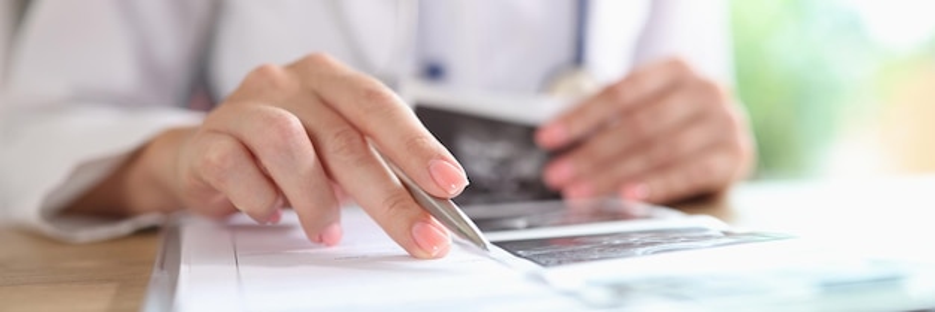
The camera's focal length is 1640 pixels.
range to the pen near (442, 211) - 50.5 centimetres.
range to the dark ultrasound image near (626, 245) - 50.3 centimetres.
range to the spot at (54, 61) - 72.6 centimetres.
